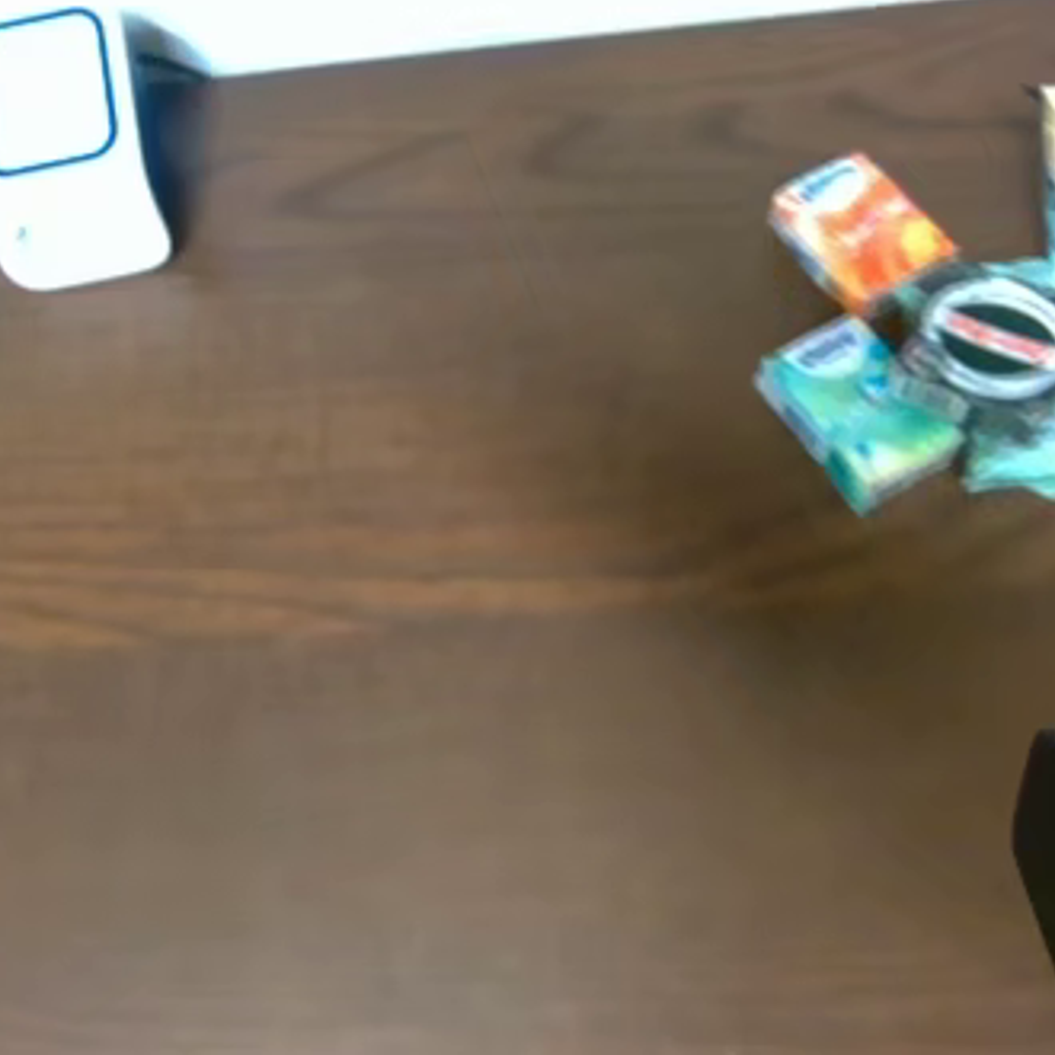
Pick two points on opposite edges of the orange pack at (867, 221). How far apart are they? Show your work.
Real size ≈ 5.7 cm
Edges: (808, 271), (904, 191)
Apparent size = √((904 − 808)² + (271 − 191)²) = 125 px
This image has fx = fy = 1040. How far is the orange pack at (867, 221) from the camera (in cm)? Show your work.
Depth = focal length × real size ÷ apparent size = 1040 × 5.7 ÷ 125 = 47.4 cm
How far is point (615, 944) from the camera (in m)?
0.383
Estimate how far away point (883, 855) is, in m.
0.387
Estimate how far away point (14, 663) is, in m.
0.459
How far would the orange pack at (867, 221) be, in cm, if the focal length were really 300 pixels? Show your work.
Depth = focal length × real size ÷ apparent size = 300 × 5.7 ÷ 125 = 13.7 cm
